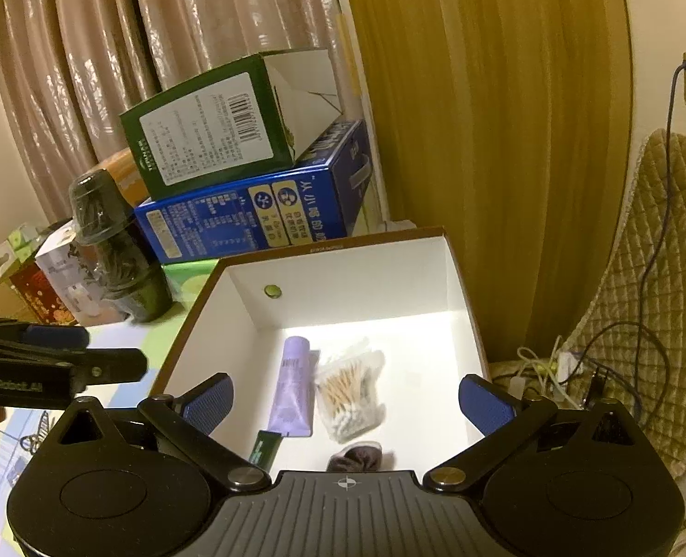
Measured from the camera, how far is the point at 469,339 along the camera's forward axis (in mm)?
249

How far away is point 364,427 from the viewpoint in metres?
0.297

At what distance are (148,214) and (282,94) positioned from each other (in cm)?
23.5

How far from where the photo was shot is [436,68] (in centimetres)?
43.6

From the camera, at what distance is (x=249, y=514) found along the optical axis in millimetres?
45

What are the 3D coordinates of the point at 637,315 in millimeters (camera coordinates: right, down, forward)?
(520, 57, 443)

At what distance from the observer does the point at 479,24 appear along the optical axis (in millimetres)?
385

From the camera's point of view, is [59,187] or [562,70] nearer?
[562,70]

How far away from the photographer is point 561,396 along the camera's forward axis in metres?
0.556

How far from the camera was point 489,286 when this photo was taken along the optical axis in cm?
67.6

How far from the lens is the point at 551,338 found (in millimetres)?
771

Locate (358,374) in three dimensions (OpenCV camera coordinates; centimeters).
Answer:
(1.5, 9.3, 32.8)

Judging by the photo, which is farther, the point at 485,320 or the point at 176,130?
the point at 485,320

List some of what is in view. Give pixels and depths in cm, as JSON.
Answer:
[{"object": "swab bag", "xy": [347, 394], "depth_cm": 31.2}, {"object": "tube", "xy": [292, 390], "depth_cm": 33.3}]

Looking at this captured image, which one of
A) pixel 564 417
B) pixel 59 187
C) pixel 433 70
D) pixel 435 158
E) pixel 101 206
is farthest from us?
pixel 59 187

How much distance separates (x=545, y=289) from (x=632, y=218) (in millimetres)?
279

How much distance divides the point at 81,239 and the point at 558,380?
0.862 m

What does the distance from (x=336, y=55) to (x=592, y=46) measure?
0.934 meters
